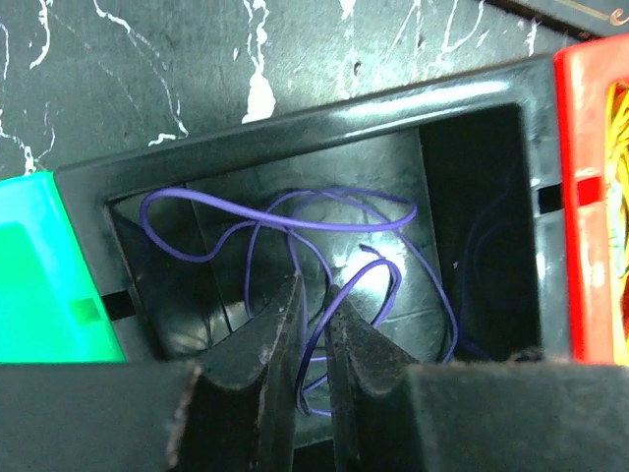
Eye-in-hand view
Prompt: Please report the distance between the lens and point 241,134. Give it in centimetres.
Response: It's about 9.6 centimetres away.

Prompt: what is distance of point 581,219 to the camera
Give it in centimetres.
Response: Estimated at 10.6 centimetres.

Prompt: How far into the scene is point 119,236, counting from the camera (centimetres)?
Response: 10.1 centimetres, roughly.

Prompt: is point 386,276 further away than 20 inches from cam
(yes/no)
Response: no

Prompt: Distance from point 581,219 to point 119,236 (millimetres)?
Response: Roughly 114 millimetres in a straight line.

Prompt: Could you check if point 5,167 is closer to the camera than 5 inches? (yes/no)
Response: no

